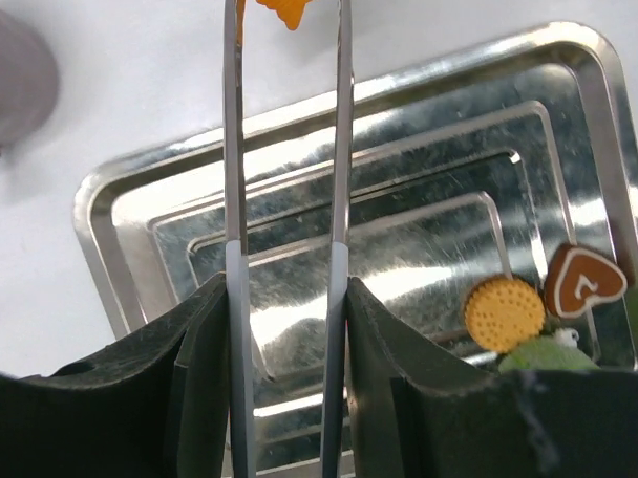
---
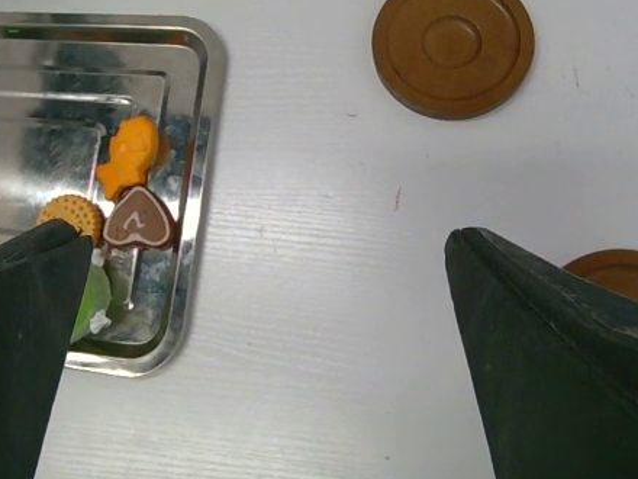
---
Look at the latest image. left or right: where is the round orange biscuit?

left

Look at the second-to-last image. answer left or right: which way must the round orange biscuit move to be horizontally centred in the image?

left

